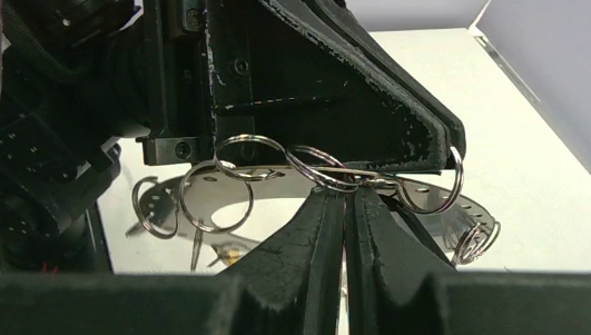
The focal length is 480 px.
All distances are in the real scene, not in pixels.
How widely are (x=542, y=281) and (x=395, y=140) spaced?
0.341ft

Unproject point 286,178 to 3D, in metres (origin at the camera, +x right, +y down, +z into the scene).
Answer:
(-0.002, 0.003, 0.156)

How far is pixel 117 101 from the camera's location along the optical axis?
0.241 m

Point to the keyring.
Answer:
(250, 176)

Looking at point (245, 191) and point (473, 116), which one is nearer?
point (245, 191)

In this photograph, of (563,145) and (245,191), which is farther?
(563,145)

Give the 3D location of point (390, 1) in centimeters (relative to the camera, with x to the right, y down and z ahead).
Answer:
(16.2, -28.5, 79.9)

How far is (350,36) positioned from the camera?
0.155m

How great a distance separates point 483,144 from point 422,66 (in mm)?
175

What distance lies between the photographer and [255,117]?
6.72 inches

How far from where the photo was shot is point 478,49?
2.898ft

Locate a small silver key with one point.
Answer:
[196, 248]

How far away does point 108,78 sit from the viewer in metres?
0.237

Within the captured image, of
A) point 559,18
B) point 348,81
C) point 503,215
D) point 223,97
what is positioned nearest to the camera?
point 348,81

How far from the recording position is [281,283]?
7.4 cm

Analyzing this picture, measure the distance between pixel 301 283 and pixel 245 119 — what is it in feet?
0.336

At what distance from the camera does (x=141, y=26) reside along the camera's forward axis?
22.2 centimetres

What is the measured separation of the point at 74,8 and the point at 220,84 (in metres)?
0.101

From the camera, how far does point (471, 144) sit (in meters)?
0.707
